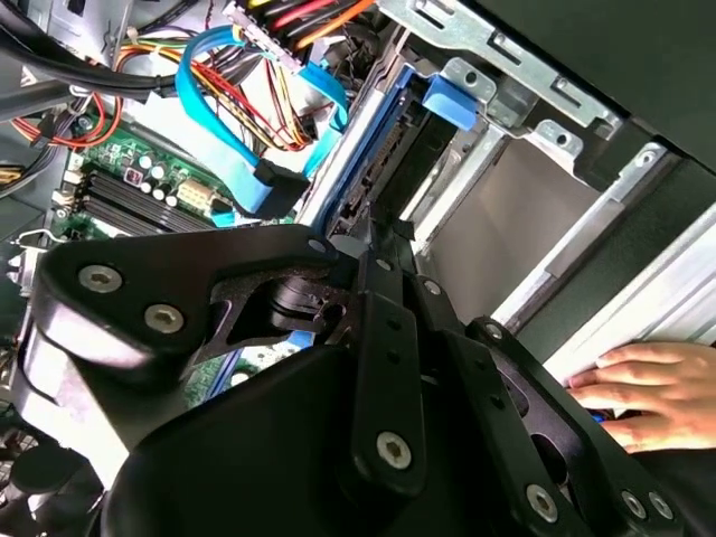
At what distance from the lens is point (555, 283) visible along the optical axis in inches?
6.00

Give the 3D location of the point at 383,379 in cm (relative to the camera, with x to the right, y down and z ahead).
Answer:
(0.5, 1.9, 7.6)

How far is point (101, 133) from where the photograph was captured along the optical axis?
10.91 inches

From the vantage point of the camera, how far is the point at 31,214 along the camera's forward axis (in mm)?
317

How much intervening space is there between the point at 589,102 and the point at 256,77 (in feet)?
0.604

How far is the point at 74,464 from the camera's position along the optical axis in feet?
1.056

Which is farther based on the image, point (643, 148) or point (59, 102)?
point (59, 102)

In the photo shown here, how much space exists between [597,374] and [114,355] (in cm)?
41.1

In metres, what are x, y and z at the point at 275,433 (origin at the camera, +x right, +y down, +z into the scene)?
(-0.012, 0.025, 0.066)

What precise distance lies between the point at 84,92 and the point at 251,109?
0.329 feet

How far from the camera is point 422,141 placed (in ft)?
0.482

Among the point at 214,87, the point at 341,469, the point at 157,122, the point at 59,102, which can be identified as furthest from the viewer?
the point at 157,122

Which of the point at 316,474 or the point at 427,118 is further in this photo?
the point at 427,118

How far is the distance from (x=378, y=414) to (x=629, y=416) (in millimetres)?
390

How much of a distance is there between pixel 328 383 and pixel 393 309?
0.96 inches

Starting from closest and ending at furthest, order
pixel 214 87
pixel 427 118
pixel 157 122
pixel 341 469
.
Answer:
pixel 341 469 → pixel 427 118 → pixel 214 87 → pixel 157 122

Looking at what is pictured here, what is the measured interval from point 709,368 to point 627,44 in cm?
35.6

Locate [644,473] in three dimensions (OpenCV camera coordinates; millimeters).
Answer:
(60, 43, 91)

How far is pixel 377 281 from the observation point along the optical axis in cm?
11.0

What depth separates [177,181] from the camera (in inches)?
11.72

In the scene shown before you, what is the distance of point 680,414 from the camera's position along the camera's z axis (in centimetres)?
35.2

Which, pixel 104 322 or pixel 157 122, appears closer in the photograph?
pixel 104 322

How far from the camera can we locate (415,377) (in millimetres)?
81
